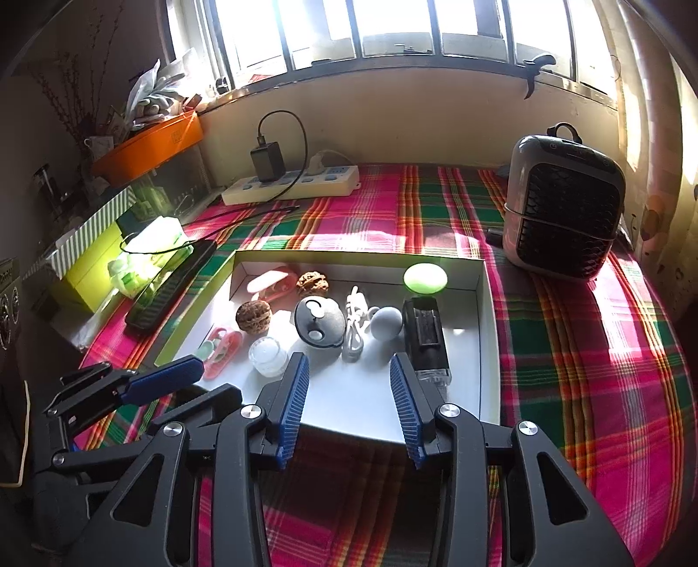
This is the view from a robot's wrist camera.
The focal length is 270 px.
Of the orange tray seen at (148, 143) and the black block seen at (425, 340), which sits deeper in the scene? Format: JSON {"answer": "orange tray"}
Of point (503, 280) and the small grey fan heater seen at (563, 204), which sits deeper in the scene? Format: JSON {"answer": "point (503, 280)"}
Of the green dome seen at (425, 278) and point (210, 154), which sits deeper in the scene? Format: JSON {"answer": "point (210, 154)"}
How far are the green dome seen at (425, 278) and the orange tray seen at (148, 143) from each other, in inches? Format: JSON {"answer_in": 20.0}
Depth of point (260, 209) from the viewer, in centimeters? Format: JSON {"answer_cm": 41.8}
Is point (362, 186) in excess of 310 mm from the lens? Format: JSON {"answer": true}
